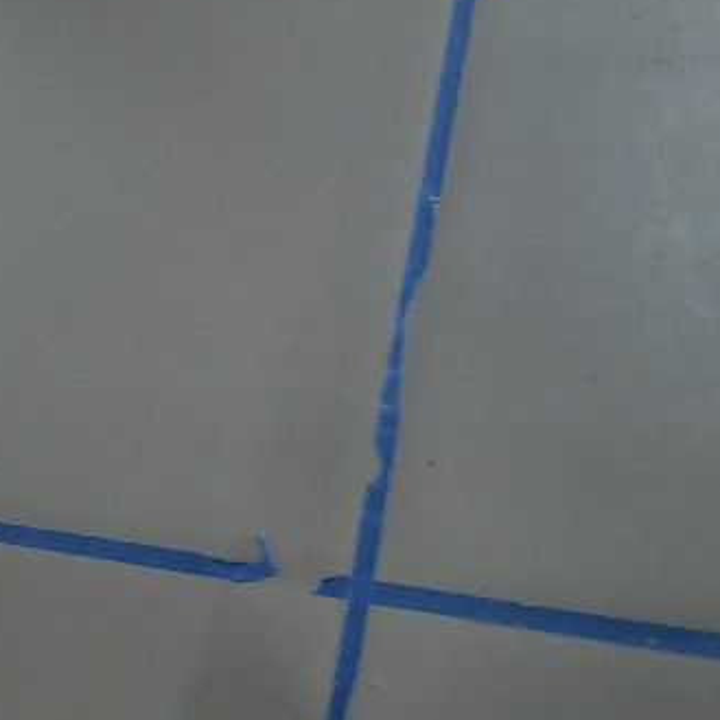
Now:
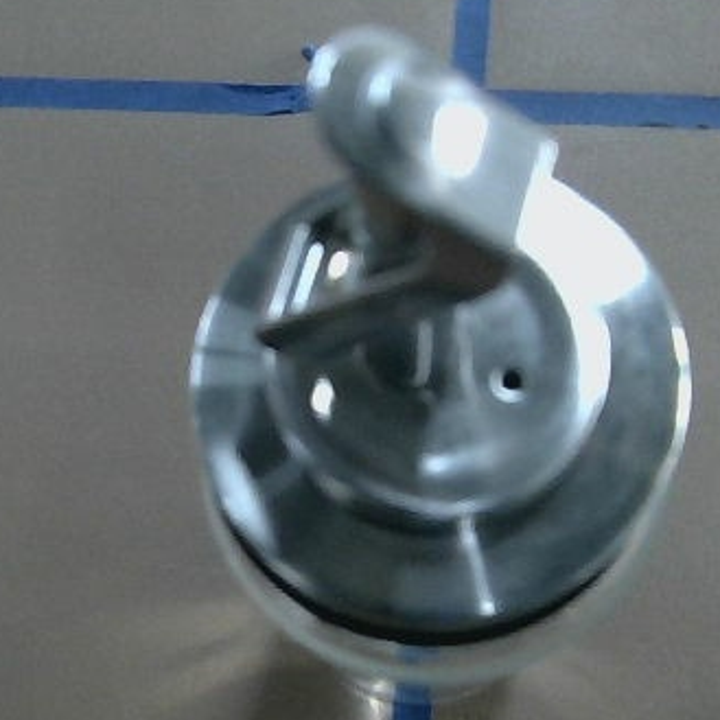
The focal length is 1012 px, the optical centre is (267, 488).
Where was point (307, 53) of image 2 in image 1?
[259, 540]
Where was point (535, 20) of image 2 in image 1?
[416, 528]
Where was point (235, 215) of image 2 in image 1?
[201, 652]
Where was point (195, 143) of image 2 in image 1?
[182, 596]
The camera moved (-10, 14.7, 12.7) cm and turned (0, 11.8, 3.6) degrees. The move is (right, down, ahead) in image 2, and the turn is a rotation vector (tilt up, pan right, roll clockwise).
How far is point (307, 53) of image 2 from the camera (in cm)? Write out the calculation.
In image 1: (259, 540)
Lens distortion: small
Without the rotation = (259, 540) rotated by (0, -11.8, -3.6) degrees = (51, 548)
Disparity in y = 548 - 53 = 495 px
Pixels from centre = 548 - 488 = 60 px
Depth = (focal length * move down - pixels from centre * move ahead) / disparity = (1012 * 14.7 - 60 * 12.7) / 495 = (14876.4 - 762) / 495 = 14114.4 / 495 = 28.5 cm
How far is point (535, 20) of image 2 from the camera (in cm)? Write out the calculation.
In image 1: (416, 528)
Lens distortion: small
Without the rotation = (416, 528) rotated by (0, -11.8, -3.6) degrees = (209, 525)
Disparity in y = 525 - 20 = 505 px
Pixels from centre = 525 - 488 = 37 px
Depth = (focal length * move down - pixels from centre * move ahead) / disparity = (1012 * 14.7 - 37 * 12.7) / 505 = (14876.4 - 469.9) / 505 = 14406.5 / 505 = 28.5 cm
